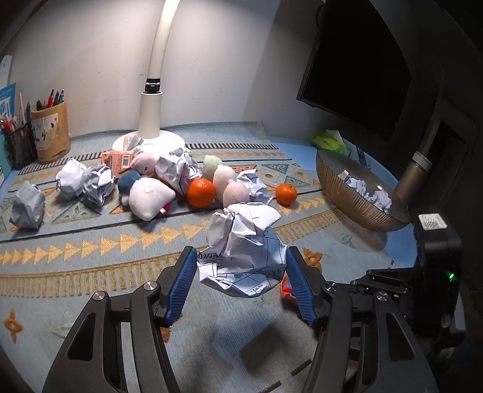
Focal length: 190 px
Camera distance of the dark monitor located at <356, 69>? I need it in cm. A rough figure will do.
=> 41 centimeters, roughly.
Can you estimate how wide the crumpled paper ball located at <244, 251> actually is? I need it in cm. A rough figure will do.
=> Best guess: 5 centimeters.
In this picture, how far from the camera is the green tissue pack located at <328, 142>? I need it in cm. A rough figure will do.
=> I'd estimate 62 centimeters.
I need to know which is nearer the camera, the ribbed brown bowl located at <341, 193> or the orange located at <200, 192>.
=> The nearer one is the orange.
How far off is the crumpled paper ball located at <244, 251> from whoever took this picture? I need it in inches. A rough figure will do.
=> That's 4 inches.
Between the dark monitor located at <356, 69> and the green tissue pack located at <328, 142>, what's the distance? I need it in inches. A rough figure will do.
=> Approximately 12 inches.
